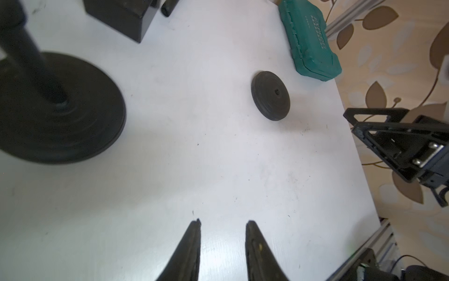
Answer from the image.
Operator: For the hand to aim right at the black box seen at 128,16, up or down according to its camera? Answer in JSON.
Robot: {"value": "up"}
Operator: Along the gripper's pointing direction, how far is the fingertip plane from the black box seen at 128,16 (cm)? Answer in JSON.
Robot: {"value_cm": 18.5}
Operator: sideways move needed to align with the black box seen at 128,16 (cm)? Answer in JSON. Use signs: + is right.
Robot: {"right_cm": -12.3}
